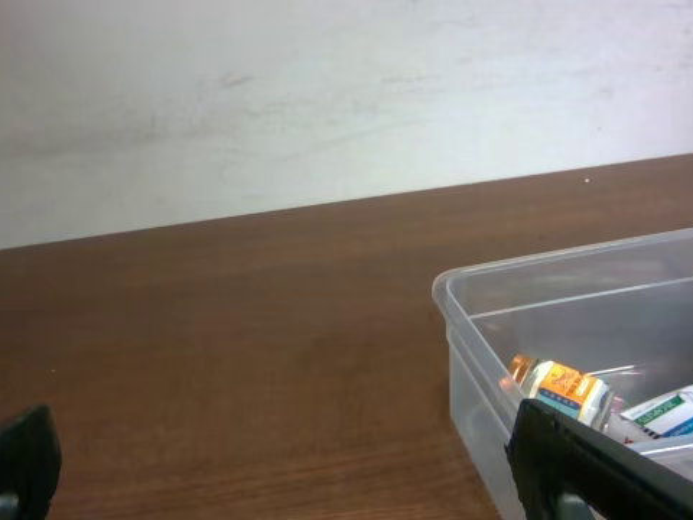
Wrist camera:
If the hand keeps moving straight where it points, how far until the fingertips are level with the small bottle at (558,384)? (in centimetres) 12.9 cm
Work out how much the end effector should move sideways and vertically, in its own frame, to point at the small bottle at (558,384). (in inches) right: 5.8 in and down: 4.0 in
